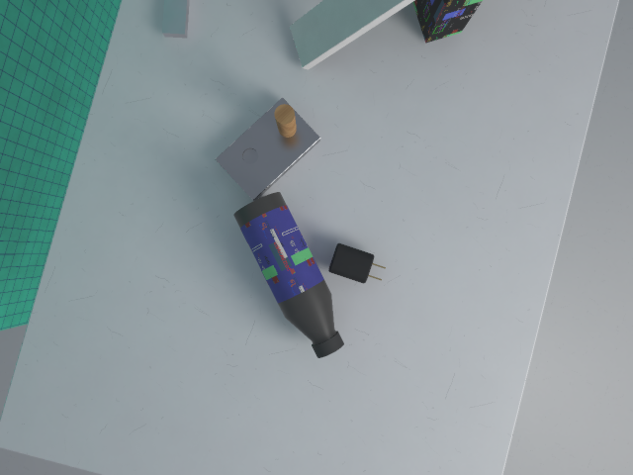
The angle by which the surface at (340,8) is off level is 38°.
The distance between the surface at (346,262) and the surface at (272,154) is 13.5 cm.
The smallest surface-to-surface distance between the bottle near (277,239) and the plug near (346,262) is 1.0 cm.
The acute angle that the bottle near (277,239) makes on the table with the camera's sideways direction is 63°.
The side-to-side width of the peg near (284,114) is 1.9 cm.
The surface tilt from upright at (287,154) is 90°.
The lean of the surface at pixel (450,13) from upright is 0°.
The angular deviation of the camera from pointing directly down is 2°.
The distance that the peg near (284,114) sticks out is 4.6 cm.
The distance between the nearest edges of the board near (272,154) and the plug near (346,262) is 9.2 cm.
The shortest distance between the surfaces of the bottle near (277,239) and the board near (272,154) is 0.7 cm.
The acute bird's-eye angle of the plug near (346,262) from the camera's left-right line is 18°.
